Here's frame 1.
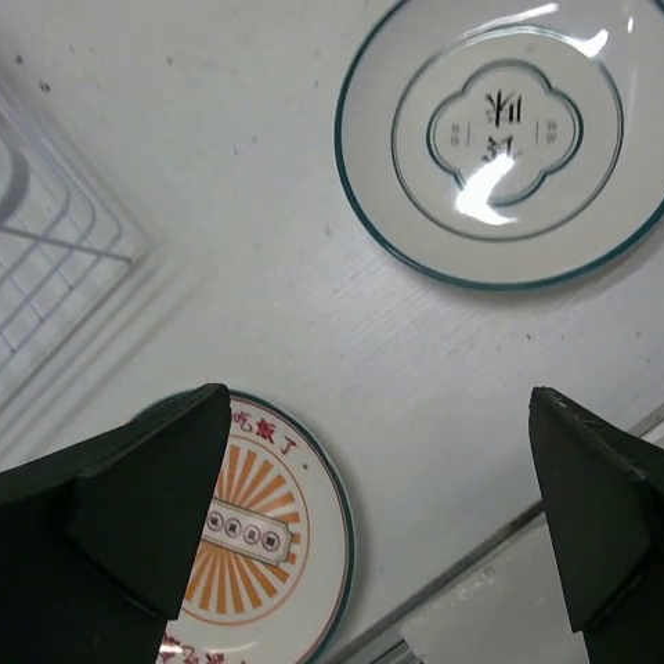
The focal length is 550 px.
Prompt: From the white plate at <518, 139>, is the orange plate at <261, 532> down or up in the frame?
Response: down

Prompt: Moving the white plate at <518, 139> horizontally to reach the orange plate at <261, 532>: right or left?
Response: left

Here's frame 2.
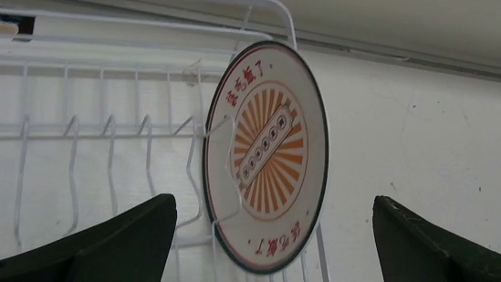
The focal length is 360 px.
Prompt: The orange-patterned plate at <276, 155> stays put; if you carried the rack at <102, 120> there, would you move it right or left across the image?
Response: right

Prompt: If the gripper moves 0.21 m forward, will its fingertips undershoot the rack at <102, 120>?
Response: no

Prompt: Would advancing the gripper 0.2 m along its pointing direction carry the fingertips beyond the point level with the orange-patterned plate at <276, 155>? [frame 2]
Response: yes

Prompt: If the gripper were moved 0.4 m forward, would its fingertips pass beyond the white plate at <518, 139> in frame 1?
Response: yes

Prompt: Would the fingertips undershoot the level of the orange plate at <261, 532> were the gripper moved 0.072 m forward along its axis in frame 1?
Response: no

